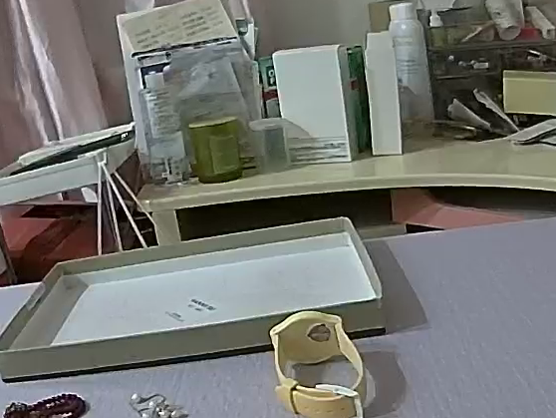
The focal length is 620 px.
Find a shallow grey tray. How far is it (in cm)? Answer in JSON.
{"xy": [212, 296], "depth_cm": 53.1}
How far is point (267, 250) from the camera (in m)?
0.595
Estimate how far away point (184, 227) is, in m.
0.940
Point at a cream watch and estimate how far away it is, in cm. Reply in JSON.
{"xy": [312, 336], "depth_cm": 39.0}
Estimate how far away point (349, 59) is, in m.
0.941
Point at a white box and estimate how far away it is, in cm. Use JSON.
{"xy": [312, 76], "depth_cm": 91.7}
